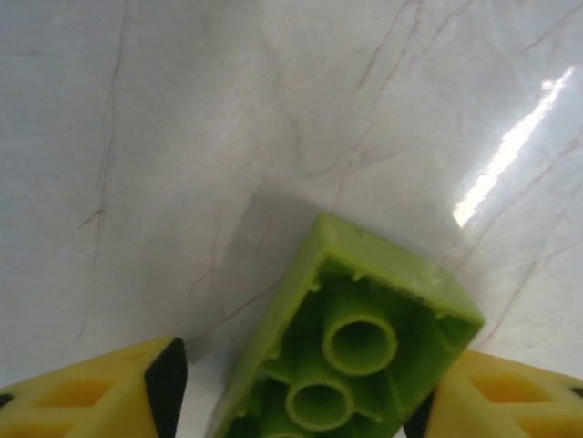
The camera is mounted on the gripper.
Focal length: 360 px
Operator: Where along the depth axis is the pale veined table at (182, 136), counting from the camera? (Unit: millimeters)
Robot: 76
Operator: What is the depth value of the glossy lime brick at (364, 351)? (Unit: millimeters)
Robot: 69
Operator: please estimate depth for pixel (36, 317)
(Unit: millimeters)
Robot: 94
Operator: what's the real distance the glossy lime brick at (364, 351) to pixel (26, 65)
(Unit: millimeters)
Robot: 89
